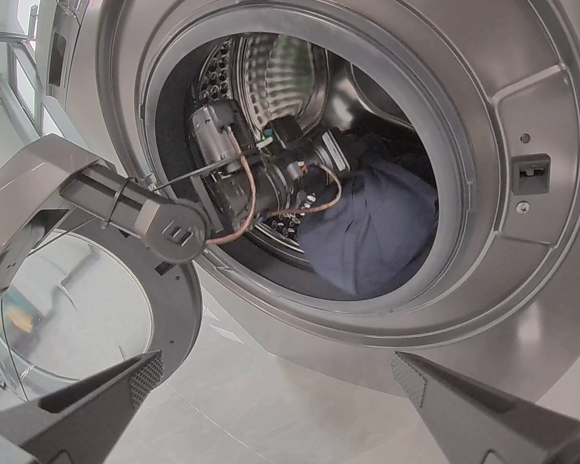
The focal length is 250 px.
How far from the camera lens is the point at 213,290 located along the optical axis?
1.548 feet

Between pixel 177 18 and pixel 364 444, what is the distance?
2.115 feet

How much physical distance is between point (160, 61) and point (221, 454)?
2.384 feet

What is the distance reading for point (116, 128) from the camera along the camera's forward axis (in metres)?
0.253

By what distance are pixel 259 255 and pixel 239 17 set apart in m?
0.297

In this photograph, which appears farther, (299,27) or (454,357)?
(454,357)

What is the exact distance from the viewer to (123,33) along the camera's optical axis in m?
0.148

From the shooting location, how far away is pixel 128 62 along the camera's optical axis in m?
0.173

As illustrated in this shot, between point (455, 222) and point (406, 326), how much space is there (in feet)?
0.503

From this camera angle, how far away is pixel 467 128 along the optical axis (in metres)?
0.106

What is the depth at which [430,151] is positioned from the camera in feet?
0.401

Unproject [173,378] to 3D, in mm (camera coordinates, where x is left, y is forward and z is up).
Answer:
(382, 700, -495)

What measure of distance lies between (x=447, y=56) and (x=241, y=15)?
0.363ft

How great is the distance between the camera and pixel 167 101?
20.0 cm

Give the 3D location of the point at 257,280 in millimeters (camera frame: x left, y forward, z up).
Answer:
(45, 348, -69)

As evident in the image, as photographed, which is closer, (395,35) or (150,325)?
(395,35)

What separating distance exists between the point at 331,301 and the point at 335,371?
0.278m

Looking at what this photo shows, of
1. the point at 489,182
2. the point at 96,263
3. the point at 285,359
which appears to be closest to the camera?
the point at 489,182

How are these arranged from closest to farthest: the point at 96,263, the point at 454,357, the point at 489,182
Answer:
1. the point at 489,182
2. the point at 454,357
3. the point at 96,263

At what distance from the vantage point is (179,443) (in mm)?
497

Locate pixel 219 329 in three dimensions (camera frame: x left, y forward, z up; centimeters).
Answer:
(24.4, 81.0, -34.3)

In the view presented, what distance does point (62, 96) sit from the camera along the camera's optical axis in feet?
0.828

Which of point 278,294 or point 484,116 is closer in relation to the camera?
point 484,116
